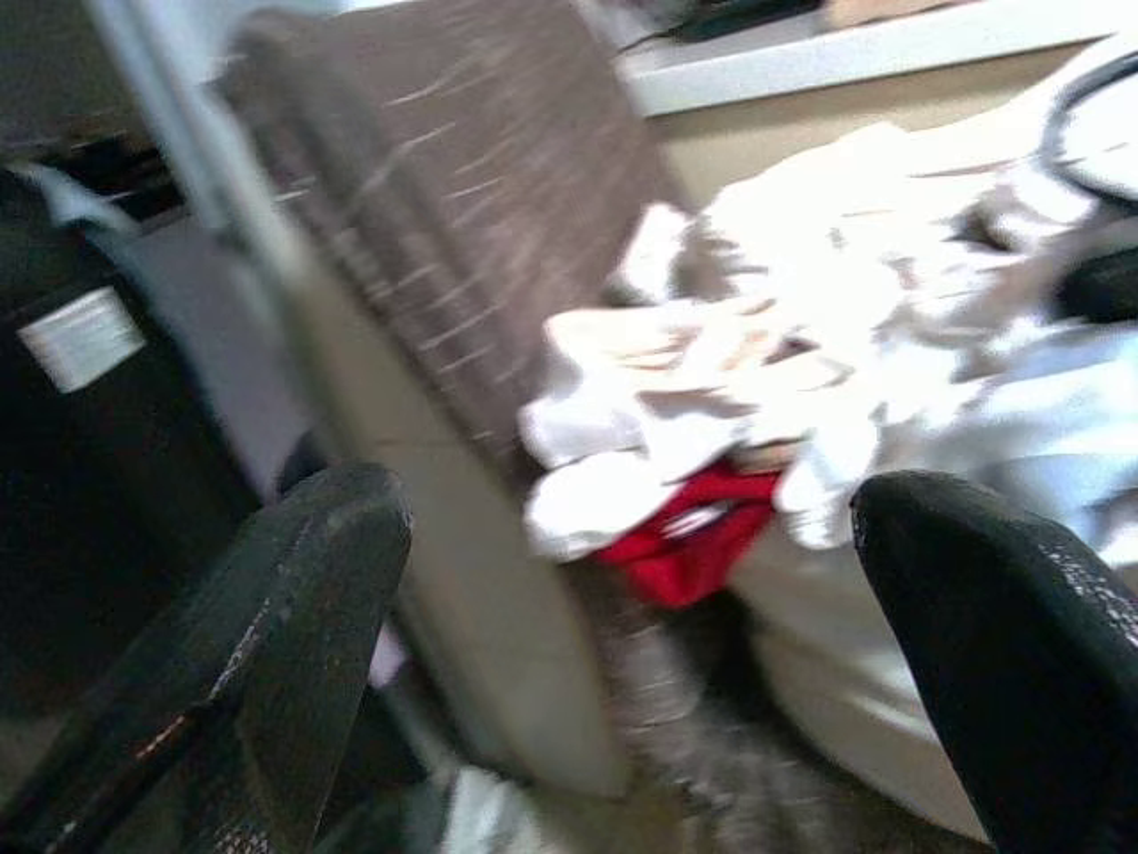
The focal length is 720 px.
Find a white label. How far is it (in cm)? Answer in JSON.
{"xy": [89, 337], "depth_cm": 49.5}
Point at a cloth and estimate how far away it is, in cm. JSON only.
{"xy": [678, 568], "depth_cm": 37.9}
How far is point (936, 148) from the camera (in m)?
0.44
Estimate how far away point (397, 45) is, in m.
0.39
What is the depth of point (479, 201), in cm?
40.0
